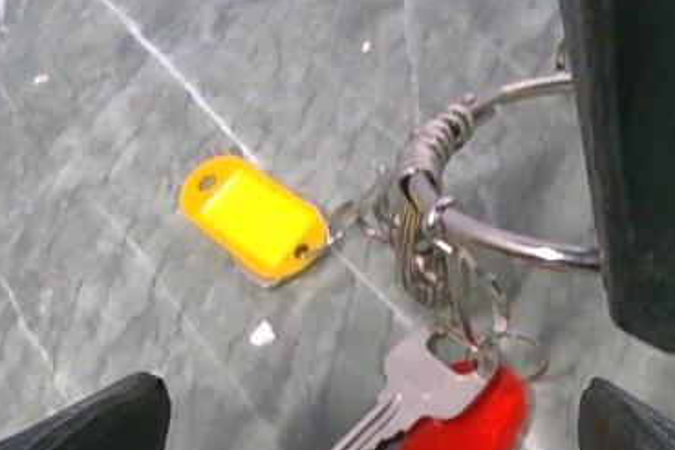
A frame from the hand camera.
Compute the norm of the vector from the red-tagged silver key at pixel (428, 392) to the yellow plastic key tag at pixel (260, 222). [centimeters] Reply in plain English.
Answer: Estimated: 6.2cm.
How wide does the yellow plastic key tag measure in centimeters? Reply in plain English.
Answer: About 2.1cm across.
